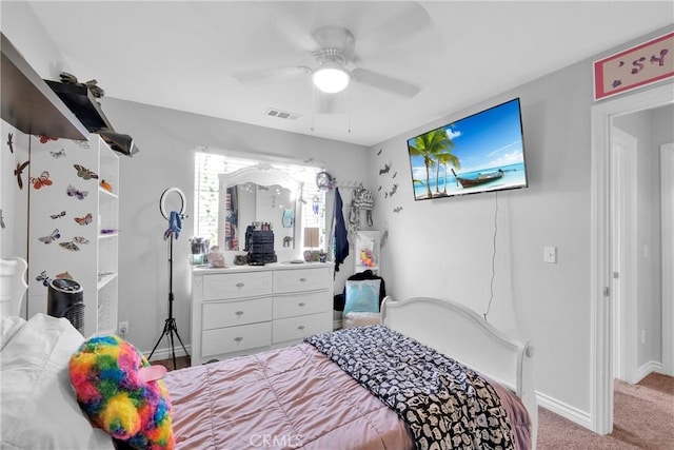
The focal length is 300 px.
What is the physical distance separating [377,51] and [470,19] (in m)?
0.57

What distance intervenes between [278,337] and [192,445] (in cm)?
219

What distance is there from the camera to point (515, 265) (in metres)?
2.55

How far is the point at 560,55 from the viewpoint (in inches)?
81.8

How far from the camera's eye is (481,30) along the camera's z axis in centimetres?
182

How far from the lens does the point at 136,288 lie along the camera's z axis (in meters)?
2.96

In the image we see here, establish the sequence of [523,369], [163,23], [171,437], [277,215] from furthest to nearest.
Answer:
1. [277,215]
2. [163,23]
3. [523,369]
4. [171,437]

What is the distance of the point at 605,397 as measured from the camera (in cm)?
204

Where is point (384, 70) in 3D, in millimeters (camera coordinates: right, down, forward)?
(358, -1157, 2270)

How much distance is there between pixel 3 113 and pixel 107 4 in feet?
2.92

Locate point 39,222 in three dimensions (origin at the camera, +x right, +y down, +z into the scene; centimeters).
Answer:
(-158, -1, 161)

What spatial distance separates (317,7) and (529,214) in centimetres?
215

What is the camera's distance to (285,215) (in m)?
3.72

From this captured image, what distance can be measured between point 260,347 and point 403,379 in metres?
2.12

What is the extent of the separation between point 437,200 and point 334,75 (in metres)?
1.96

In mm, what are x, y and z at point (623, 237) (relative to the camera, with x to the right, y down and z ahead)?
(2580, 114, 2730)

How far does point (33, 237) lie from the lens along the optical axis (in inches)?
63.1

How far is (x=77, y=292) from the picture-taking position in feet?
4.92

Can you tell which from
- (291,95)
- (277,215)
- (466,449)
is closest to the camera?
(466,449)

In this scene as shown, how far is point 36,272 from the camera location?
63.7 inches

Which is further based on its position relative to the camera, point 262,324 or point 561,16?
point 262,324

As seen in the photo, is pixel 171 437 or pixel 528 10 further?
pixel 528 10

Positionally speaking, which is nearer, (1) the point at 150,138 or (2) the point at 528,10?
(2) the point at 528,10
